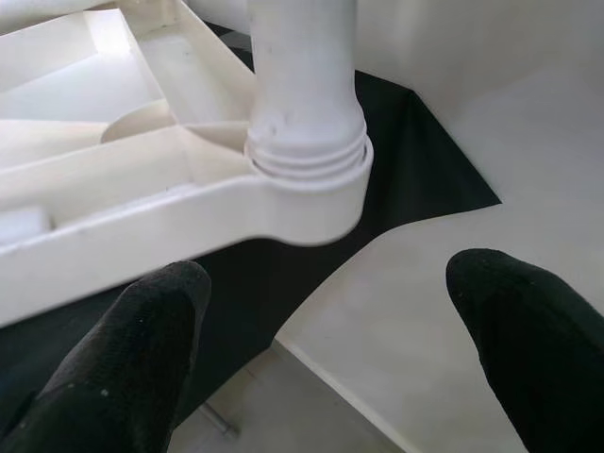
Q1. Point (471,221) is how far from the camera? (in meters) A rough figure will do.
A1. 0.35 metres

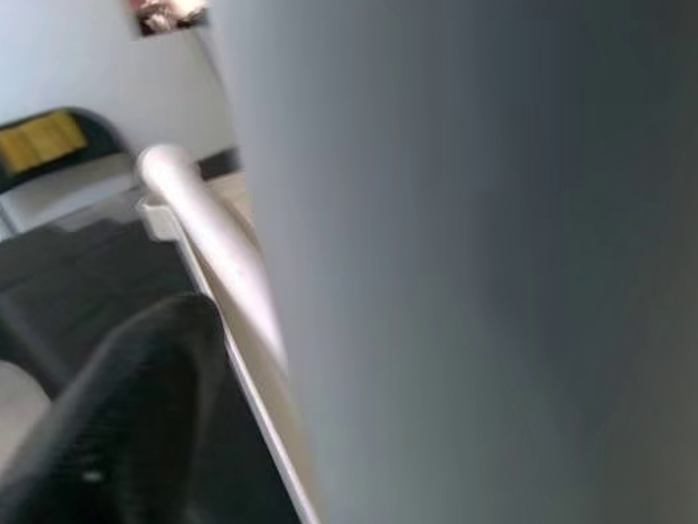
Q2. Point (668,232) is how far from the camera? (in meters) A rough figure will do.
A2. 0.05 metres

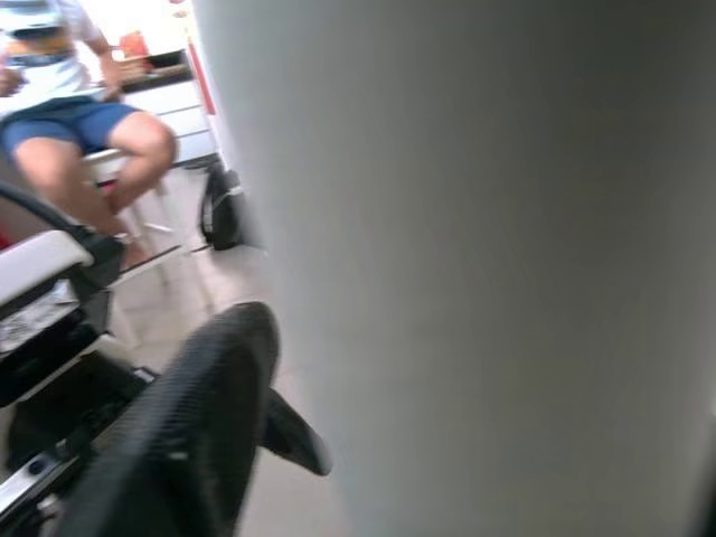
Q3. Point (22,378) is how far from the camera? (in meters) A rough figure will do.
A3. 0.16 metres

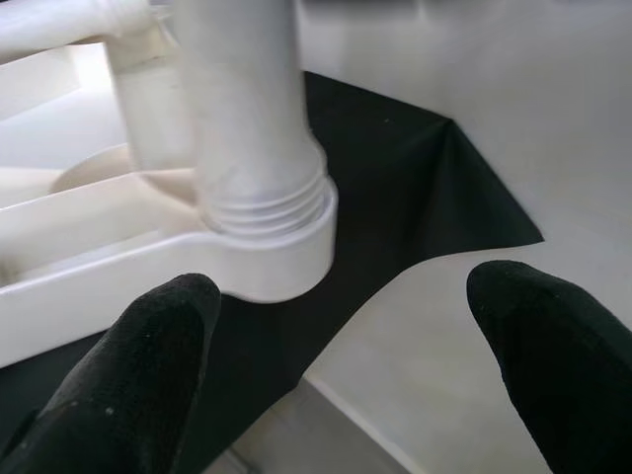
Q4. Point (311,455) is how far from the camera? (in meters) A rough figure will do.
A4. 0.87 metres

